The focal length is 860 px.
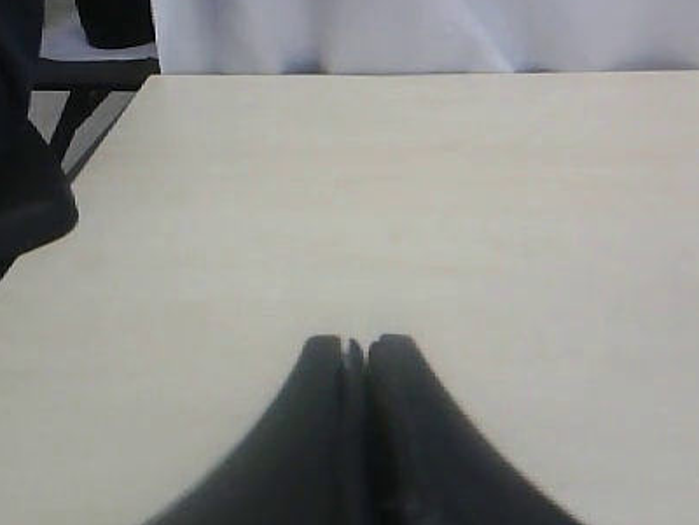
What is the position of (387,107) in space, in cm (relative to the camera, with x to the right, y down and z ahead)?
(2.7, -11.3, 62.0)

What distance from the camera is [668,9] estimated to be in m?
0.61

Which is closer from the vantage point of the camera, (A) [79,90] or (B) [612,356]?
(B) [612,356]

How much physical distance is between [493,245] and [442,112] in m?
0.17

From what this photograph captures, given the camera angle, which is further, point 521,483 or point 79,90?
point 79,90

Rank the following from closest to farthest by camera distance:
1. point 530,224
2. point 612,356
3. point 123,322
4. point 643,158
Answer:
point 612,356 → point 123,322 → point 530,224 → point 643,158

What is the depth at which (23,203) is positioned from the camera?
0.48 meters

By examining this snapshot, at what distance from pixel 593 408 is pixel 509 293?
85 mm

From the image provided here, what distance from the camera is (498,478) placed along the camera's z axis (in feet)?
0.27

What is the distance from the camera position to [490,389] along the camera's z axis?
15.10 inches

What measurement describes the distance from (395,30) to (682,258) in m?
0.29

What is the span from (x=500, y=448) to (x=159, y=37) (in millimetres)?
459

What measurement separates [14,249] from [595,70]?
0.43 m

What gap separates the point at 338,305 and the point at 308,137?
18.8 centimetres

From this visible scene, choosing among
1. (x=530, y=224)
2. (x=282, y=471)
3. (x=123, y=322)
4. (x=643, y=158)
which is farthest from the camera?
(x=643, y=158)

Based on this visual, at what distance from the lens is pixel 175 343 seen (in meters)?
0.42

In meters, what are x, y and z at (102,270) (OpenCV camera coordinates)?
(-0.135, 0.004, 0.477)

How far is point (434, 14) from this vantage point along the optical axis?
2.076 feet

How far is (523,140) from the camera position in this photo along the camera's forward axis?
56.6 cm

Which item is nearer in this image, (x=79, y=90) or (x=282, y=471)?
(x=282, y=471)

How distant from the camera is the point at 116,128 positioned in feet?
2.03

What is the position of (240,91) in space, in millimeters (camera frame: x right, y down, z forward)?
(-84, -132, 659)

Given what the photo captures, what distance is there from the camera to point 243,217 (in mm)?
511
